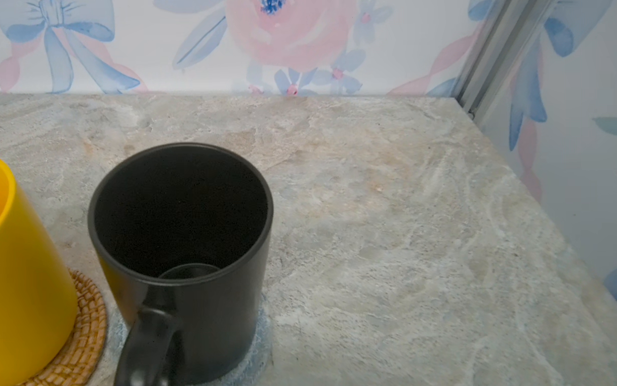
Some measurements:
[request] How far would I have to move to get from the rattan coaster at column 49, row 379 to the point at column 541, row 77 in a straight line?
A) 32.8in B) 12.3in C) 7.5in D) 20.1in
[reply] D
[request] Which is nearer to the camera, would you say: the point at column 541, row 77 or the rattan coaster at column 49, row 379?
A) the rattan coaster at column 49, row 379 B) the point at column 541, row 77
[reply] A
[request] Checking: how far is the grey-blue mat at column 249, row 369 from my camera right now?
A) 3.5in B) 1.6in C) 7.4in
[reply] C
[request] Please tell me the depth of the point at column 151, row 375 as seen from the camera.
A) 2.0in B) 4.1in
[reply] B
